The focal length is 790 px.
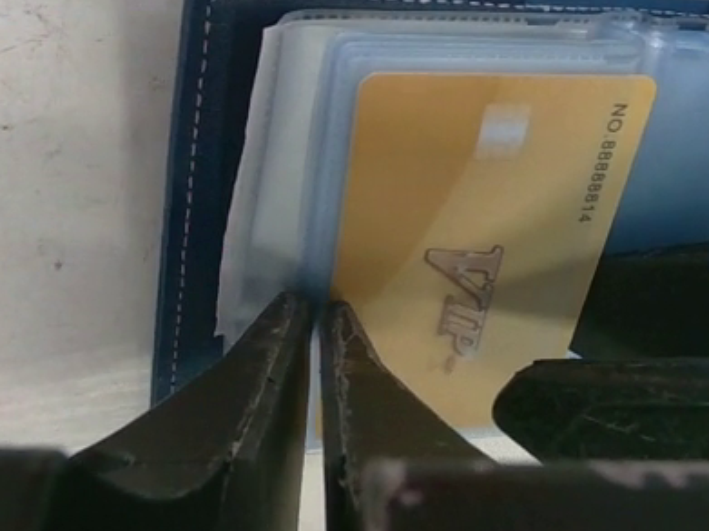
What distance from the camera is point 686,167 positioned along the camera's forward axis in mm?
160

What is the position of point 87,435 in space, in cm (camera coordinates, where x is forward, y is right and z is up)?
(15.7, -5.3, -3.4)

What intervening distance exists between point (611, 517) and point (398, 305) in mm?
120

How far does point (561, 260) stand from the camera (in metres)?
0.16

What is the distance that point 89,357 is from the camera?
5.79 inches

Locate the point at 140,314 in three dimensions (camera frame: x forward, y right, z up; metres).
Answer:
(0.146, -0.040, -0.009)

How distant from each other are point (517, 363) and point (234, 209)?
74 millimetres

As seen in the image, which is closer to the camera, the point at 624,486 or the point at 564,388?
the point at 624,486

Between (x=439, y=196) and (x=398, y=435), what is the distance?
6.5 centimetres

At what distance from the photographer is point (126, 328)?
146 millimetres

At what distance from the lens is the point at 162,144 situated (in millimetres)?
129

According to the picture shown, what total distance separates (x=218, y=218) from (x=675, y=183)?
0.306 feet

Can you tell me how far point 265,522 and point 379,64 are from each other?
7.1 cm

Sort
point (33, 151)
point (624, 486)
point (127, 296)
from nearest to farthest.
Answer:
point (624, 486) < point (33, 151) < point (127, 296)

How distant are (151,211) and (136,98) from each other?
0.82 inches

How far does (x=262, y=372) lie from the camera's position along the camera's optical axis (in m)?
0.10

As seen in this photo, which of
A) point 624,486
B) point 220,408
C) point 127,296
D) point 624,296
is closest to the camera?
point 624,486

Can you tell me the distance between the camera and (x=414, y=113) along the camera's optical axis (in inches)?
5.04

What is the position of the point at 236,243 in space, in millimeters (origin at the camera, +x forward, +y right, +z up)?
(139, -21, 4)

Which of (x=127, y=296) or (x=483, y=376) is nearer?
(x=127, y=296)

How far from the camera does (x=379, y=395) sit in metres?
0.10

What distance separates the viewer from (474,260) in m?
0.15

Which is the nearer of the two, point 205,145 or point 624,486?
point 624,486
